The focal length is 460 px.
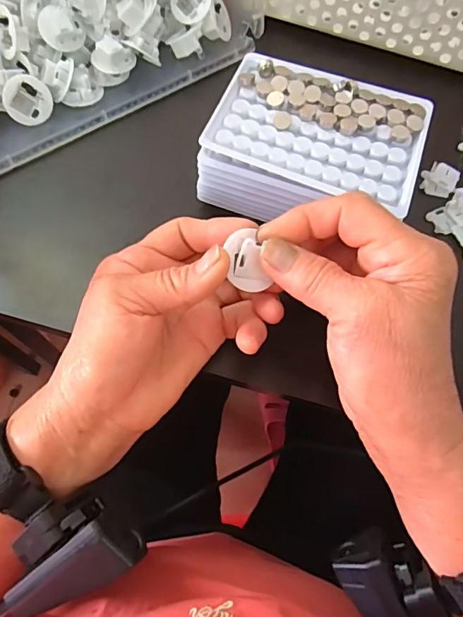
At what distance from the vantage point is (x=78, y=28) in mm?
340

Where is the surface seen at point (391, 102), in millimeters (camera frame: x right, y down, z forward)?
(104, -134, 298)

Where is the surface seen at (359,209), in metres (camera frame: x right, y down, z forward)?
(0.060, -0.046, 0.213)

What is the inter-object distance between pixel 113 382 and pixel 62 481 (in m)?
0.07

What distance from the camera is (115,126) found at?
0.36 m

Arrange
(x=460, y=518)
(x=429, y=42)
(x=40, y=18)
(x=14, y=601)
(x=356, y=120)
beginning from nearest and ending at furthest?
(x=460, y=518) < (x=14, y=601) < (x=356, y=120) < (x=40, y=18) < (x=429, y=42)

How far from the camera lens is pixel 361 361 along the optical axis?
197 millimetres

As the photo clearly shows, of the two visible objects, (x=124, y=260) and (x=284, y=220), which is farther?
(x=124, y=260)

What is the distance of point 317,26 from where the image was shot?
38.5cm

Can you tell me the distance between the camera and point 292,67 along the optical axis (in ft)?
1.02

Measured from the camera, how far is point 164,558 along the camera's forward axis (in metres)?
0.30

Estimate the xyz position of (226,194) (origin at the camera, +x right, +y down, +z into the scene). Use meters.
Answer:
(-0.004, -0.076, 0.304)

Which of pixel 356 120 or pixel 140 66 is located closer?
pixel 356 120

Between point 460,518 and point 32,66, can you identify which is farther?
point 32,66

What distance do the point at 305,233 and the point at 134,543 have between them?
0.580 ft

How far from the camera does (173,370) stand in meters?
0.25

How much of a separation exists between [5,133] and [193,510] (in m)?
0.36

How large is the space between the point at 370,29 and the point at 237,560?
41.3cm

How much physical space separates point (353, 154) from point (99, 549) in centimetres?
26.2

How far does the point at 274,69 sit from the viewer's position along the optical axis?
0.31 m

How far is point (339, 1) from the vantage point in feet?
1.18

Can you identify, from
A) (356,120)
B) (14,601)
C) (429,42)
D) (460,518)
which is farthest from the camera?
(429,42)
